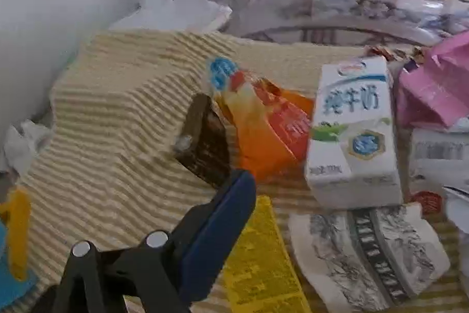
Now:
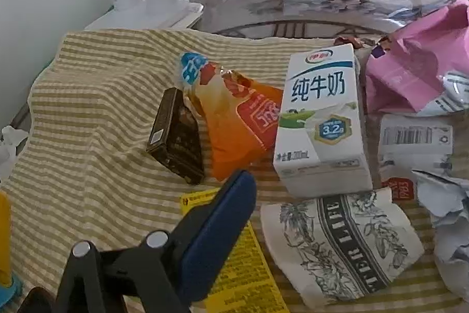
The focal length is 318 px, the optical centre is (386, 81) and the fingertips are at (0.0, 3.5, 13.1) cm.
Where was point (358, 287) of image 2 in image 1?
[383, 299]
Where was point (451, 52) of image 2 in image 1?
out of view
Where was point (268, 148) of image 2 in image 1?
[299, 159]
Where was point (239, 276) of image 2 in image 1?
[269, 288]
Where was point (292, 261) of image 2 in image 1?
[320, 272]
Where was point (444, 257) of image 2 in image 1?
out of view
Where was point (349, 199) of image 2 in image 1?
[379, 213]
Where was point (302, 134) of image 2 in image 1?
[335, 148]
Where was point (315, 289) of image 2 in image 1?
[341, 300]
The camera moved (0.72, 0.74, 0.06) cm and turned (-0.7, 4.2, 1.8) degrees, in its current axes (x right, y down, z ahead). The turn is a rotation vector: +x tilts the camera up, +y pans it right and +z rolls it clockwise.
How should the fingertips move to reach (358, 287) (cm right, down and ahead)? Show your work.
Match in image 1: (383, 299)
Lens distortion: too large to triangulate
Estimated depth ≈ 16.4 cm
Right of the camera ≈ -1.8 cm
Down from the camera ≈ 12.6 cm
From the fingertips = (right, down, depth) − fingertips = (-1.8, 12.6, 16.4) − (0.0, 3.5, 13.1) = (-1.8, 9.1, 3.3) cm
Between the fingers? no
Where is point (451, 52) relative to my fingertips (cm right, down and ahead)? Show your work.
Match in image 1: out of view, so can't triangulate
Estimated depth ≈ 20.5 cm
Right of the camera = (x − centre x) × depth ÷ focal length = (451 − 386) × 20.5 ÷ 318 = 4.2 cm
Down from the camera = (y − centre y) × depth ÷ focal length = (52 − 81) × 20.5 ÷ 318 = -1.9 cm
From the fingertips = (right, down, depth) − fingertips = (4.2, -1.9, 20.5) − (0.0, 3.5, 13.1) = (4.2, -5.4, 7.4) cm
Between the fingers? no
